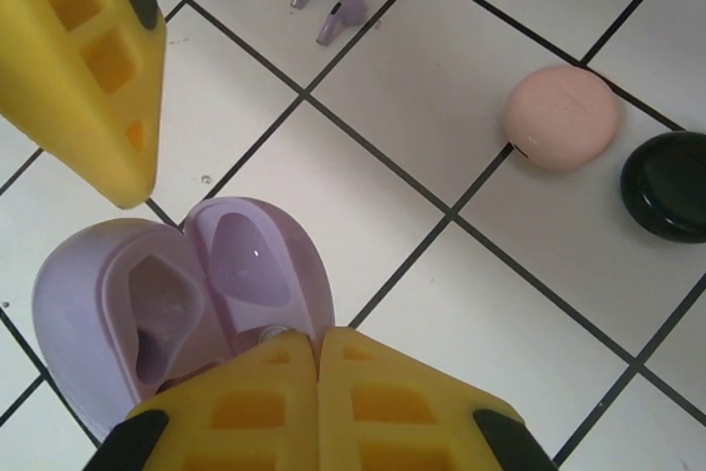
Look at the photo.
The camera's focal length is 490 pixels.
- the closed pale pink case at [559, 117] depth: 8.7 in
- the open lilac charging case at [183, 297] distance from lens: 3.3 in
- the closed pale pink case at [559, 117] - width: 2.0 in
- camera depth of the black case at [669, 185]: 8.2 in
